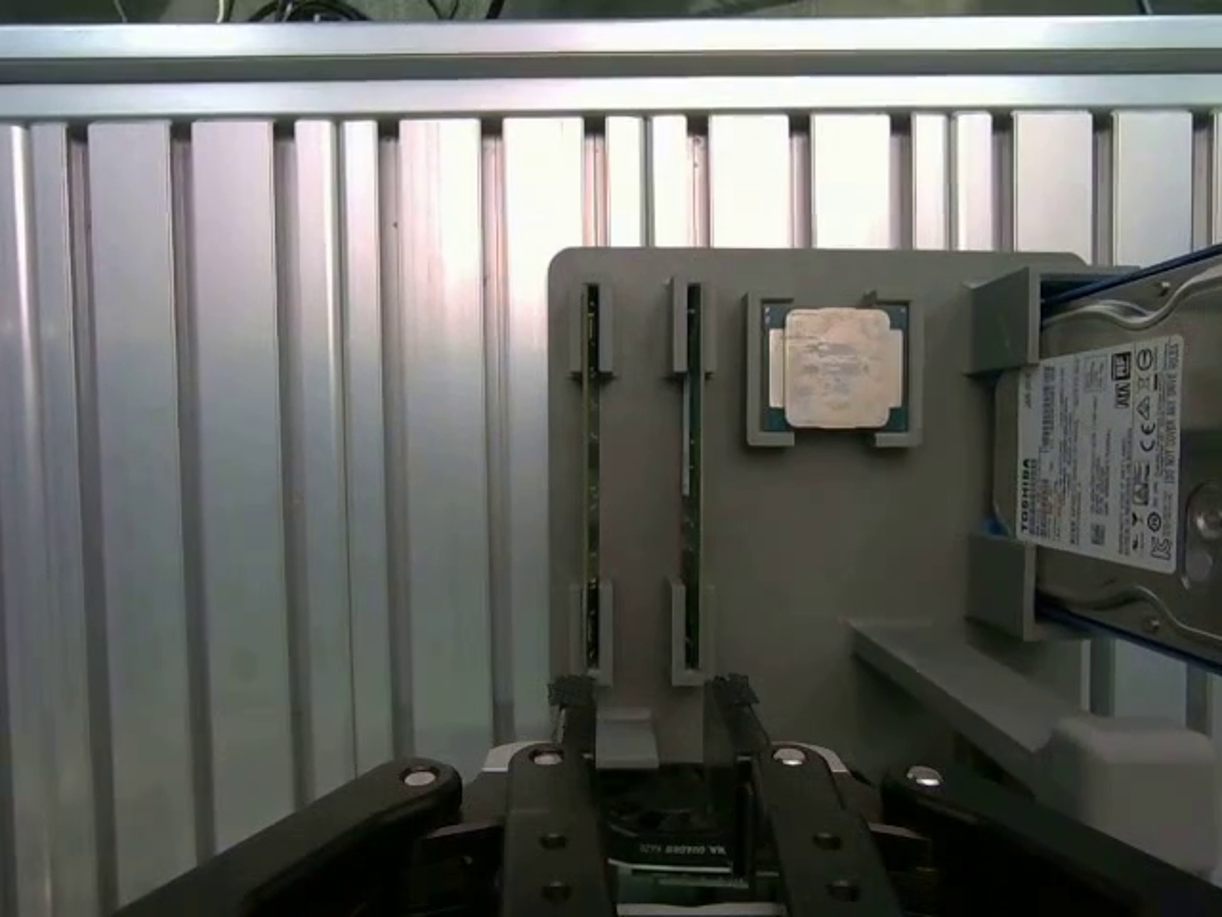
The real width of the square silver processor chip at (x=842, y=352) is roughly 0.043 m.
